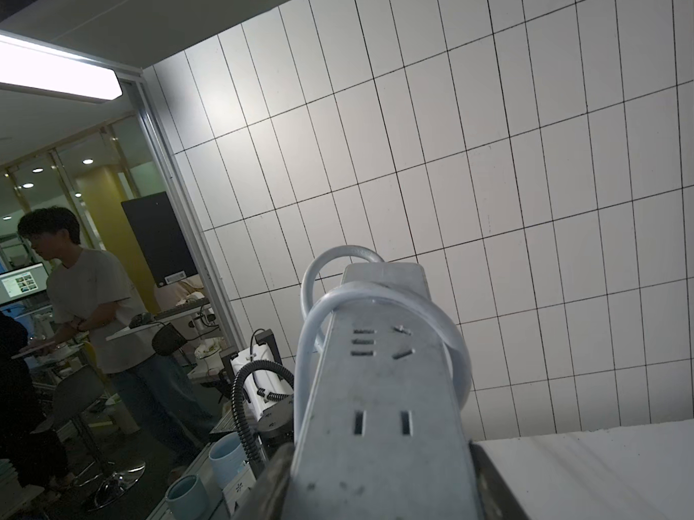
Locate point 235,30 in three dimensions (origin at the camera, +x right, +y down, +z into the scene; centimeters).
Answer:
(-21.0, -41.2, 69.0)

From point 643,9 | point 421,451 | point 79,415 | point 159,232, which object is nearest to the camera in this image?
point 421,451

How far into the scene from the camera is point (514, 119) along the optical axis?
0.60 m

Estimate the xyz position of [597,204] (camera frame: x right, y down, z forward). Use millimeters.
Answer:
(476, -99, 600)

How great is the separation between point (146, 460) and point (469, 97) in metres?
2.90

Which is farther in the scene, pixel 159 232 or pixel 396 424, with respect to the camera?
pixel 159 232

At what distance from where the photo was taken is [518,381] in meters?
0.73

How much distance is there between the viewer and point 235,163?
2.510 feet

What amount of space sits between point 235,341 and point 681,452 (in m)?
0.95

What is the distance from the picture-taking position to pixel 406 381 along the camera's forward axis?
3.92 inches

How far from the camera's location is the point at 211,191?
2.614 ft

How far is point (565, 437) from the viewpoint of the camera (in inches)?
26.51

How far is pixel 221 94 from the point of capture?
73.1 centimetres

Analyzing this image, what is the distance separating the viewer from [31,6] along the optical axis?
211.1 cm

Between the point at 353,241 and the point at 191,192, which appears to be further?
the point at 191,192

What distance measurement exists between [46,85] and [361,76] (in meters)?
0.49

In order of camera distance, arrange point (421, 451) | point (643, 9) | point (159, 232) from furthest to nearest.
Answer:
1. point (159, 232)
2. point (643, 9)
3. point (421, 451)

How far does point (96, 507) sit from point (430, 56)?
2878 millimetres

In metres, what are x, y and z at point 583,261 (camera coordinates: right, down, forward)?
(0.471, 0.001, 0.632)

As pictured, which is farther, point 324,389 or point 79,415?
point 79,415

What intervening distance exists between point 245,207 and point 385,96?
37.3 centimetres

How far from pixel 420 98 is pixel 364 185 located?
188mm

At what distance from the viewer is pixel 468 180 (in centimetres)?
65.1
